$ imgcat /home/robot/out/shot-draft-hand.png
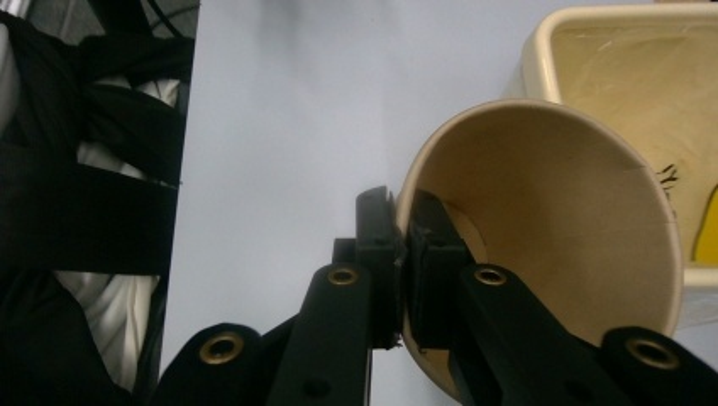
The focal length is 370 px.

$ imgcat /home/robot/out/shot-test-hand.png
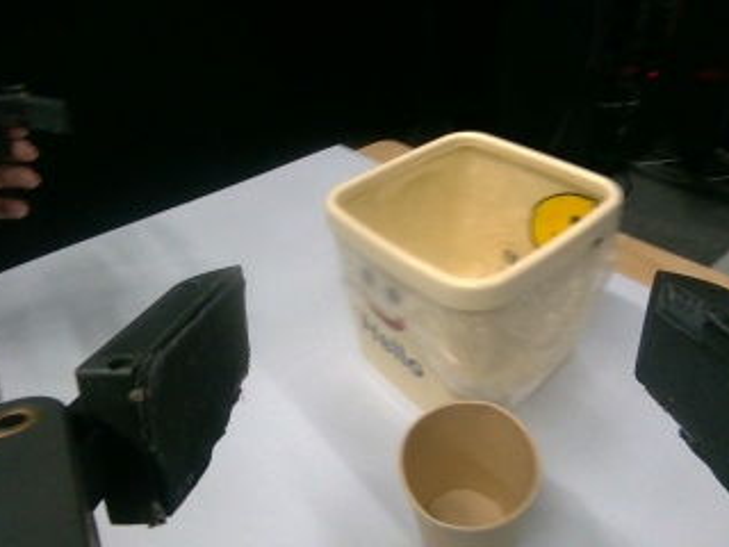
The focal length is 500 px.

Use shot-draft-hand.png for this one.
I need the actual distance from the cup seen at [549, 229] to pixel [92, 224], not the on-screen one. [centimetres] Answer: 30.5 centimetres
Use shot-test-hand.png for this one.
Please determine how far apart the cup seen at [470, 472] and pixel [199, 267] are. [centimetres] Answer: 37.1 centimetres
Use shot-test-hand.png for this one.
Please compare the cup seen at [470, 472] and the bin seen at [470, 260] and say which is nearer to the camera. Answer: The cup
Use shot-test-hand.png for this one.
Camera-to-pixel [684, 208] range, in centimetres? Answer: 168.7 centimetres
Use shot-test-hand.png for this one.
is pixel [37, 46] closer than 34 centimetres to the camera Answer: No
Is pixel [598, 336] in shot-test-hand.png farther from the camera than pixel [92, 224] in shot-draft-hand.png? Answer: Yes
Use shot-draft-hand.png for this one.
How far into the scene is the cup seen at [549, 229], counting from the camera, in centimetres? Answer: 16.1 centimetres
